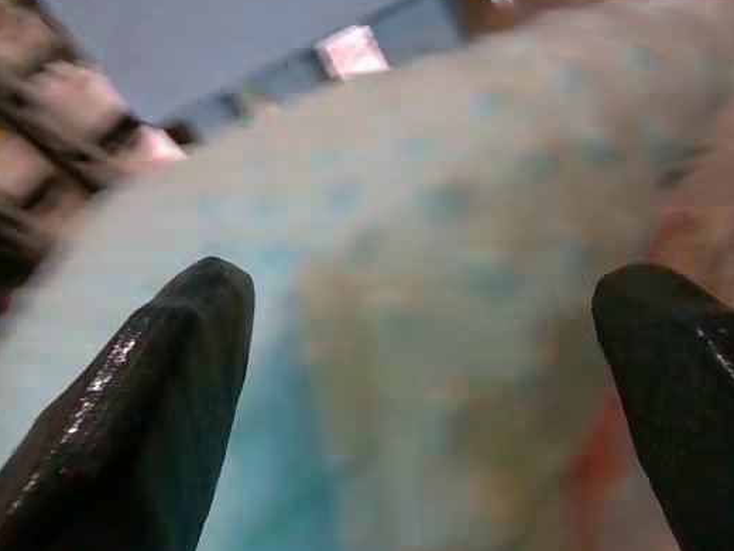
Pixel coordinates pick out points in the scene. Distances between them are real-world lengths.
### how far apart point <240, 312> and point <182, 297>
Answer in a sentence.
They're about 1.6 centimeters apart.

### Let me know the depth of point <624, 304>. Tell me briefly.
9.2 centimeters.

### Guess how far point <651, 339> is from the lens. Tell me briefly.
Somewhere near 8.3 centimeters.

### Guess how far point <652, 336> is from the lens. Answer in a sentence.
The camera is 8.2 centimeters from point <652, 336>.

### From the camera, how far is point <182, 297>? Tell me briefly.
Roughly 8.1 centimeters.

